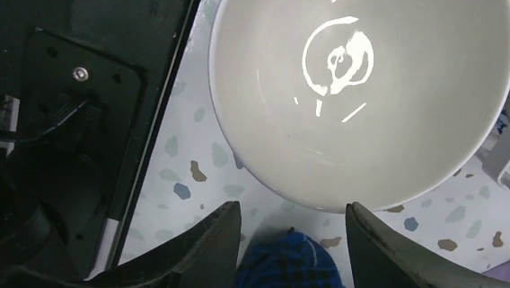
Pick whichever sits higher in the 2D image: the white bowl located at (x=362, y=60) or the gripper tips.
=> The white bowl located at (x=362, y=60) is higher in the 2D image.
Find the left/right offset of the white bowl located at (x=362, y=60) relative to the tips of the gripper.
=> Probably 39 mm right.
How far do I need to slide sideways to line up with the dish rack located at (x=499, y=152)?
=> Estimate: 97 mm right.
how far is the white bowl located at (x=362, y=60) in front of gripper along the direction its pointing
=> 91 mm along the approach axis.
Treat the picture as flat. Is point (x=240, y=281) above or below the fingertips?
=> In the picture, point (x=240, y=281) is below the fingertips.
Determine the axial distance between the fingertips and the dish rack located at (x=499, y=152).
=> About 28 mm along the axis.
